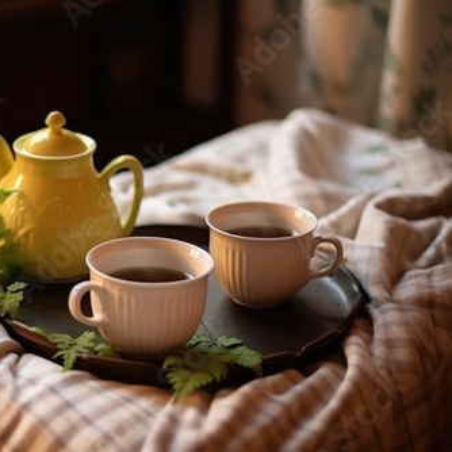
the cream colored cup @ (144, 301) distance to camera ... 1.06 m
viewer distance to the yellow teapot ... 1.20 m
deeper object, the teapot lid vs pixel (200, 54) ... pixel (200, 54)
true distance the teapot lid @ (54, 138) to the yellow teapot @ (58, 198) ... 0.05 m
